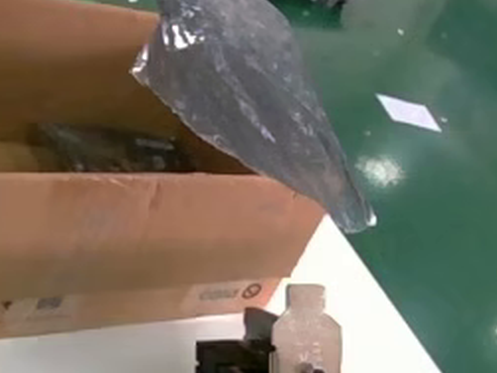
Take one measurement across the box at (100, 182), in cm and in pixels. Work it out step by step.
Real span ≈ 28.9 cm
Edges: (81, 2), (115, 324)
Span in the image = √((115 − 81)² + (324 − 2)²) = 324 px
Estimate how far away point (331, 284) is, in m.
0.802
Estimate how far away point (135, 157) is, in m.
0.781
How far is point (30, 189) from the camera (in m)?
0.493
